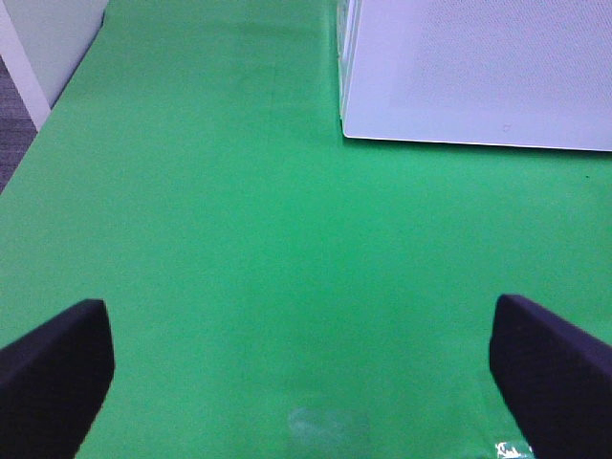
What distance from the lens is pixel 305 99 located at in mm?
612

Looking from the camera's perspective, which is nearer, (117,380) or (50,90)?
(117,380)

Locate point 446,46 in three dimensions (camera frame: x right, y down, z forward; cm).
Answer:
(13.5, -15.4, 45.2)

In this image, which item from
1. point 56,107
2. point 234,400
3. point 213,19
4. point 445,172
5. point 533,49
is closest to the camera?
point 234,400

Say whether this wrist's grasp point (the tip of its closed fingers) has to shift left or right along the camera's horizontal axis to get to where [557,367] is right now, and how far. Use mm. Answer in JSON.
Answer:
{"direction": "right", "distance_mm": 51}

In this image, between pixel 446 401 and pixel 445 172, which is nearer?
pixel 446 401

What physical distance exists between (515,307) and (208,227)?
1.254 ft

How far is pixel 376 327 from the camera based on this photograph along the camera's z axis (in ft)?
1.308

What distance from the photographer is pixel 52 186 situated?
49.5 centimetres

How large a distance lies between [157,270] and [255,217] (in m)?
0.107

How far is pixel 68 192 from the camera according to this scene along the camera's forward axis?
0.490 metres

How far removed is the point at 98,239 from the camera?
451 mm

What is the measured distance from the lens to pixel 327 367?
0.374 meters

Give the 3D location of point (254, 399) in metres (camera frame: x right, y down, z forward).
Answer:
(-0.037, 0.143, 0.355)

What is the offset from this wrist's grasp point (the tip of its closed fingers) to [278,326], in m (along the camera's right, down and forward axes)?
(-0.021, 0.067, 0.275)

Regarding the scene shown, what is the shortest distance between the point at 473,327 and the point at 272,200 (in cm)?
22.7

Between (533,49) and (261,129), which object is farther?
(261,129)

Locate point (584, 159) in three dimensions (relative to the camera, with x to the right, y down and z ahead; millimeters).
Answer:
(324, -57, 550)

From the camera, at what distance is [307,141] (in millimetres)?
558

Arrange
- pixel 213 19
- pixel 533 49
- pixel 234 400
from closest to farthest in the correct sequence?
pixel 234 400 → pixel 533 49 → pixel 213 19

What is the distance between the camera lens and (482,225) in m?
0.479

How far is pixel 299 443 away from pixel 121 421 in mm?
129

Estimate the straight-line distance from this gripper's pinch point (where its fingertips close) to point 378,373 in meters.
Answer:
0.276

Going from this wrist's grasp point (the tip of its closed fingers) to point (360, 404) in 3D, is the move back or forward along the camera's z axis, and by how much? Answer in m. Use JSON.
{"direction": "forward", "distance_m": 0.235}

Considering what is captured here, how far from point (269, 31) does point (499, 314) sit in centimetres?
68.5

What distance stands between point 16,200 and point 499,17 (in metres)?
0.497

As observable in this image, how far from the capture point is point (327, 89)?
62.8 cm
